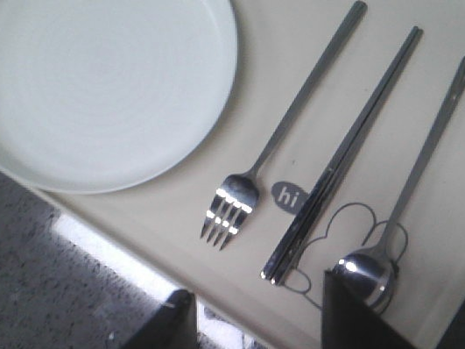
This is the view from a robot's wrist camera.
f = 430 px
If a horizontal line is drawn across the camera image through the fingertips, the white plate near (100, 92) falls above it.
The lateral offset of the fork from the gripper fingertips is 1.5 centimetres left.
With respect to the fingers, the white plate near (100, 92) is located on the left.
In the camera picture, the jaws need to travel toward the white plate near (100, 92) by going up.
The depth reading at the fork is 26.2 centimetres.
